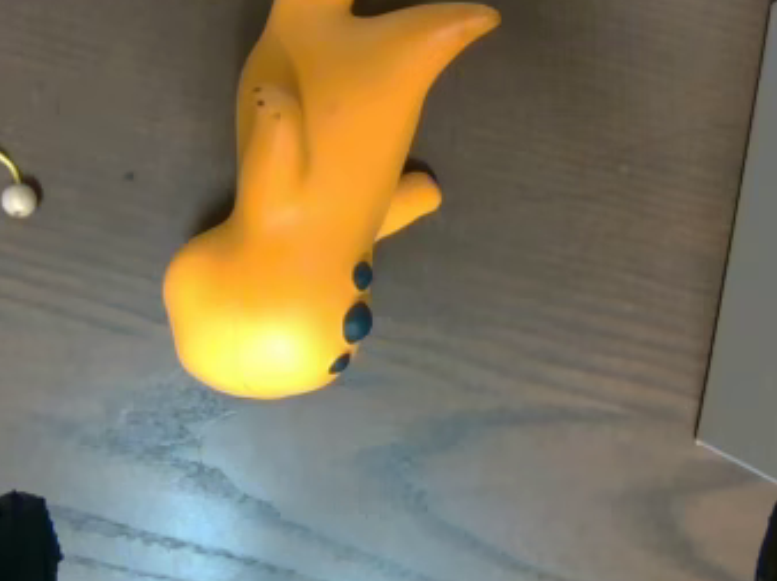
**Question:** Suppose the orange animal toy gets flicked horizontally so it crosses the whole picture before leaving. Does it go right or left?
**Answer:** Right.

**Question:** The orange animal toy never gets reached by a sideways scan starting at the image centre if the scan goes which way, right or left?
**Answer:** Right.

